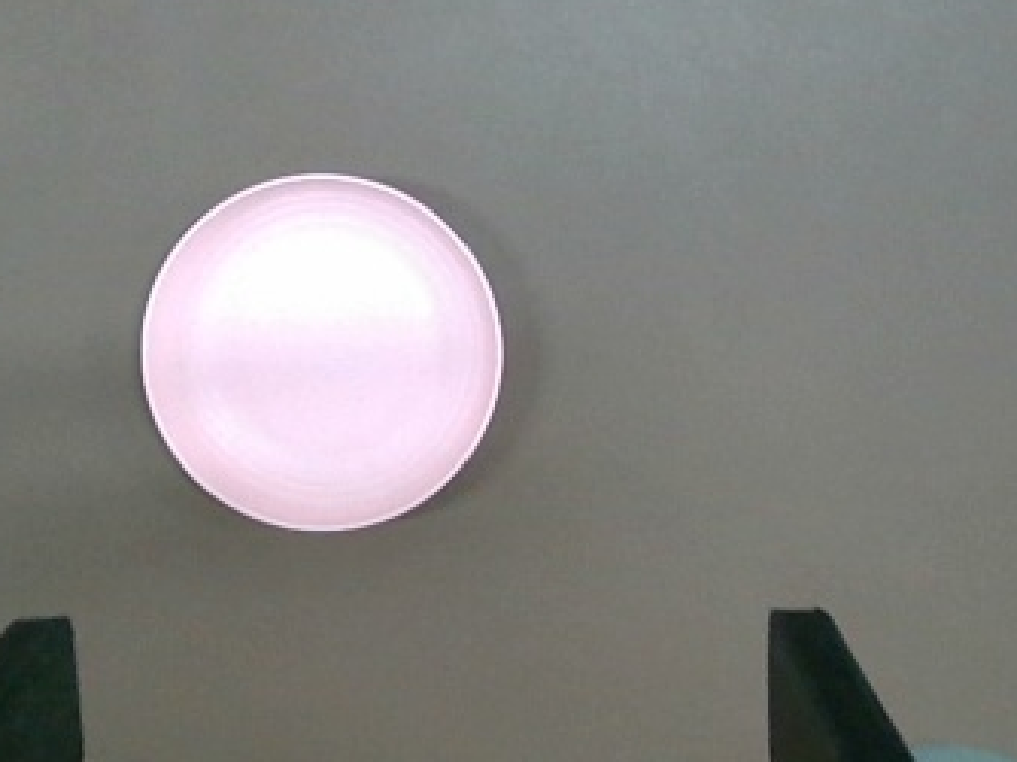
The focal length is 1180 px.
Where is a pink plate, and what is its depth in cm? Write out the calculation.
Position in the image: (323, 326)
Edges: (144, 352), (502, 352)
Apparent size = 502 - 144 = 358 px
Real size ≈ 19.7 cm
Depth = focal length · real size / apparent size = 1180 · 19.7 / 358 = 64.9 cm
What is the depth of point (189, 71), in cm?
65.8
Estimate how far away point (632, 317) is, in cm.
66.7
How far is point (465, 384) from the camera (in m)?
0.654
